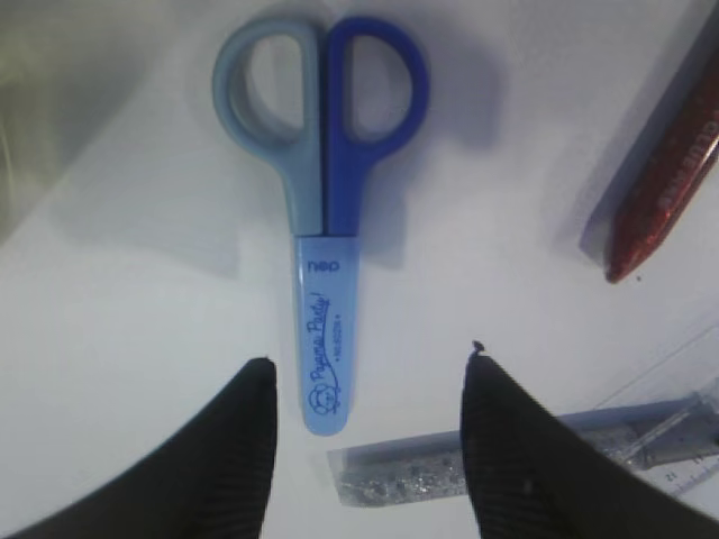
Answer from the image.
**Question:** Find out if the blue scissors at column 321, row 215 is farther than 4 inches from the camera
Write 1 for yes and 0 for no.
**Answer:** 1

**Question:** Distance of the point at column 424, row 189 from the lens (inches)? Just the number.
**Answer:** 6

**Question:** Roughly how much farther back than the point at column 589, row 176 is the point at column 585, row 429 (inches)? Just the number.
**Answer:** 1

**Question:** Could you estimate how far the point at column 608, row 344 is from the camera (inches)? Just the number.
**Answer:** 7

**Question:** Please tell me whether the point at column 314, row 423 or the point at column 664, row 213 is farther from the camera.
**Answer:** point at column 314, row 423

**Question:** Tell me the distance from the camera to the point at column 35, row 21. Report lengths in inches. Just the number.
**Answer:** 5

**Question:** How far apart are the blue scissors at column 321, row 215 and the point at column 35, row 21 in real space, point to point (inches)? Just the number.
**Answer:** 3

